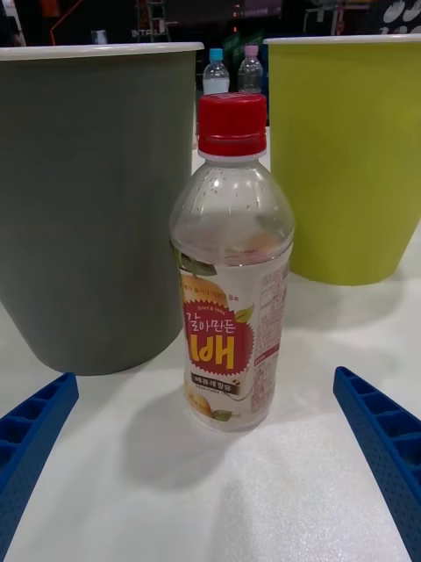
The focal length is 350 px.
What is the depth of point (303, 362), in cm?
29.7
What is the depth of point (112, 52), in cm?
15.5
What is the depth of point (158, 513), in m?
0.20
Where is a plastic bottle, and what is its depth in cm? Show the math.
Position in the image: (250, 75)
Edges: (239, 68), (262, 68)
Apparent size = 262 - 239 = 23 px
Physical size ≈ 5.9 cm
Depth = focal length × physical size / apparent size = 350 × 5.9 / 23 = 89.8 cm
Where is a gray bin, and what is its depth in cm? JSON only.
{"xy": [91, 169], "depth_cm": 18.3}
